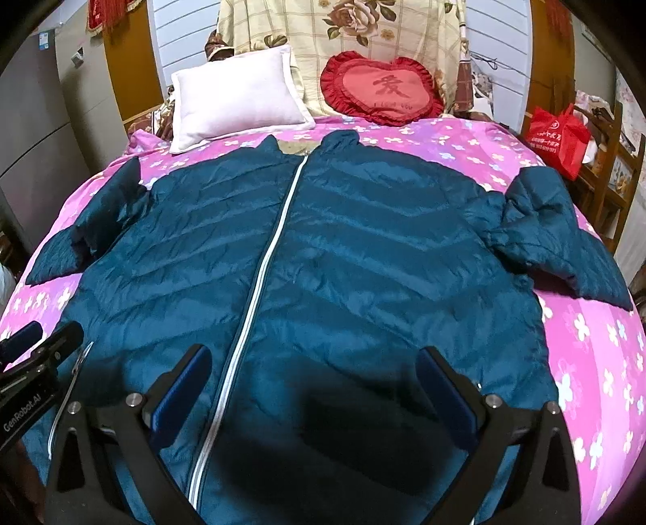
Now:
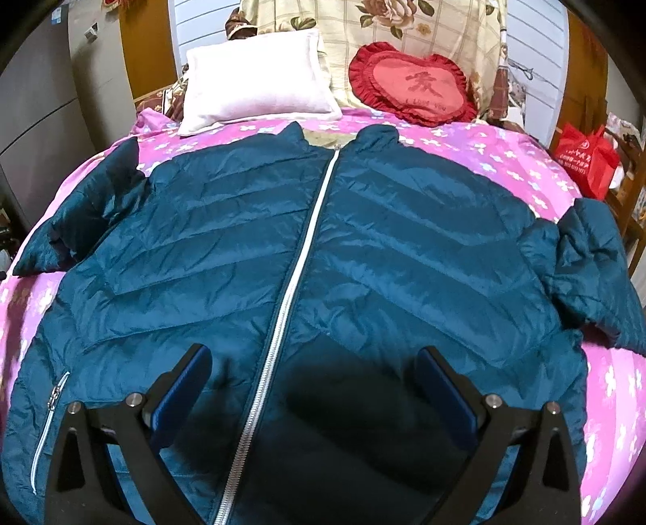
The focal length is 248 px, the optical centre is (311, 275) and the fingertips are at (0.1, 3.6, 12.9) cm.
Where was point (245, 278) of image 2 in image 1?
[235, 251]
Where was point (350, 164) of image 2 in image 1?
[315, 166]
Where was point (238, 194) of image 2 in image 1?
[227, 196]
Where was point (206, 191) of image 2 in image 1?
[201, 197]
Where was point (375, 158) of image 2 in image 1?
[336, 158]
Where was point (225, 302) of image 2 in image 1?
[220, 269]
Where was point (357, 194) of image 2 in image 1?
[319, 188]
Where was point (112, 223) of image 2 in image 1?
[125, 227]
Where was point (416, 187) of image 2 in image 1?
[368, 177]
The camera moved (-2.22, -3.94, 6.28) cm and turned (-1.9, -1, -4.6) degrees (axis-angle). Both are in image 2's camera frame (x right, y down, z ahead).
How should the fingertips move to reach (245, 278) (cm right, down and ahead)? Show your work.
Match in image 1: (235, 251)
Lens distortion: small
With the camera's turn undone = (235, 251) rotated by (1.9, 1, 4.6) degrees = (242, 237)
Disparity in y = 237 - 278 = -41 px
Pixels from centre = 237 - 275 = -38 px
Depth = (focal length * move down - pixels from centre * move ahead) / disparity = (248 * (-3.94) - (-38) * 6.28) / (-41) = (-977.12 - (-238.64)) / (-41) = -738.48 / (-41) = 18.0 cm
Right of the camera = (x - centre x) * depth / focal length = (245 - 311) * 18.0 / 248 = -4.8 cm
Down from the camera = (y - centre y) * depth / focal length = (278 - 275) * 18.0 / 248 = 0.2 cm
Offset = (right, down, depth) - fingertips = (-4.8, 0.2, 18.0) - (0.1, 3.6, 12.9) = (-4.9, -3.4, 5.1) cm
Is that point where the fingertips would close? no
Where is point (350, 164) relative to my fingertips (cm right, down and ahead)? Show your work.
Match in image 1: (315, 166)
Lens distortion: too large to triangulate
Depth: about 27.7 cm
Right of the camera: about 4.7 cm
Down from the camera: about -13.5 cm
Offset = (right, down, depth) - fingertips = (4.7, -13.5, 27.7) - (0.1, 3.6, 12.9) = (4.6, -17.1, 14.8) cm
Is that point where the fingertips would close? no
